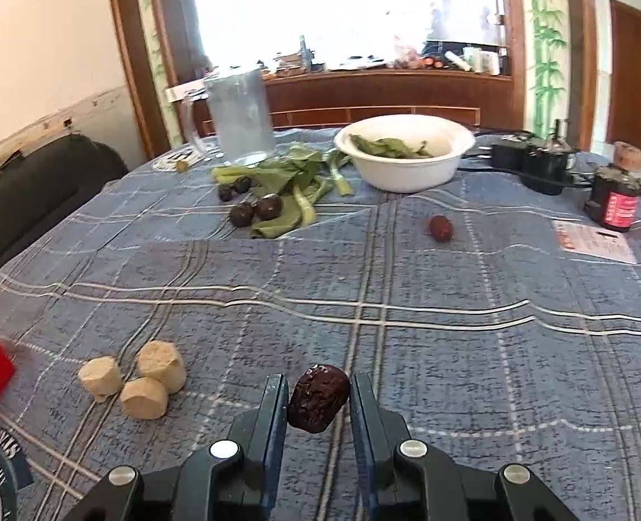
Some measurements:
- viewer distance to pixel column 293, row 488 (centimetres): 12.4
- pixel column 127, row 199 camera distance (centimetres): 46.5
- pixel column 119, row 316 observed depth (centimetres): 23.7
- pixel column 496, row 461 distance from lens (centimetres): 11.9
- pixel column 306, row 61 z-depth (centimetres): 104.6
